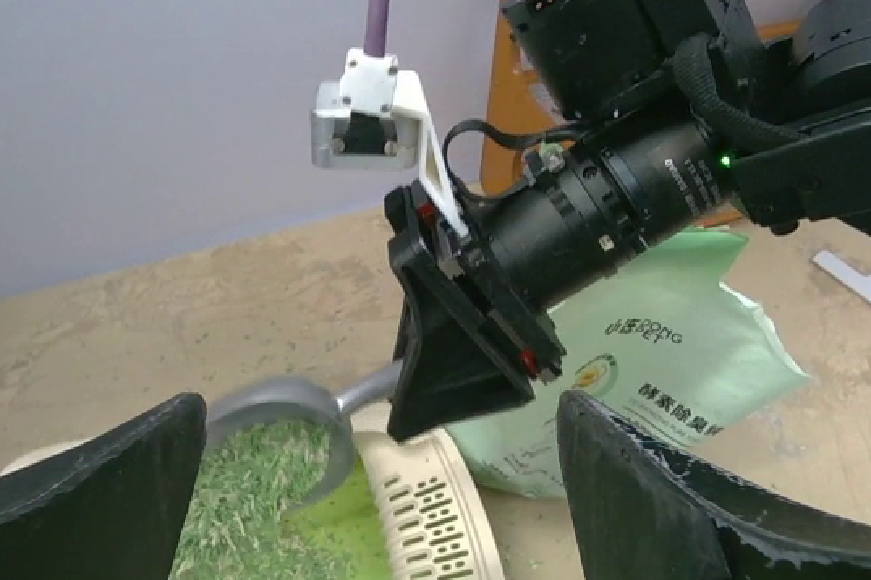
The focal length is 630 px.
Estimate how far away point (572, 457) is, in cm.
13.5
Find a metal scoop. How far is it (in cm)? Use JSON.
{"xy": [274, 399], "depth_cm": 32.0}
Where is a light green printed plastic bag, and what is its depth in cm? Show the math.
Pixel: (682, 353)
Edge pixels: (469, 463), (753, 302)
Apparent span = sqrt((753 - 469)**2 + (463 - 302)**2) = 326 px
Real span ~ 24.3 cm
Depth = focal length * real span / apparent span = 630 * 24.3 / 326 = 47.0 cm
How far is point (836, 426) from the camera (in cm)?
60.8
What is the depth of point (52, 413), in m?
0.629
